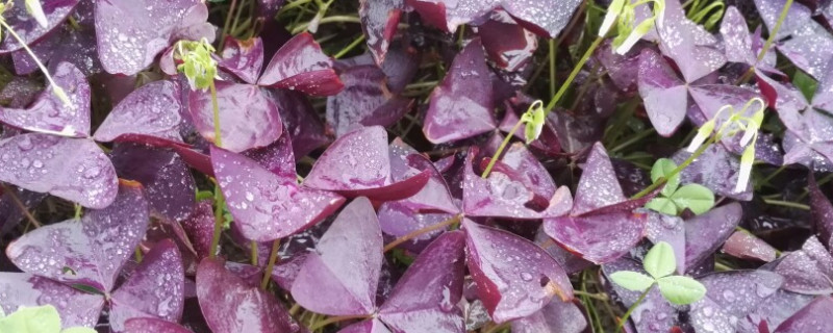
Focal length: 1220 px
Operator: Please compute the straight-line distance between the small green leaflet located at 661,277 and the purple leaf located at 86,242. (Unit: inches) Round it. Tell me briefly.
Robot: 7 inches
Operator: I'd like the distance from the camera to the small green leaflet located at 661,277. (Unit: inches) Round it. Tell me briefly.
Robot: Depth: 16 inches.
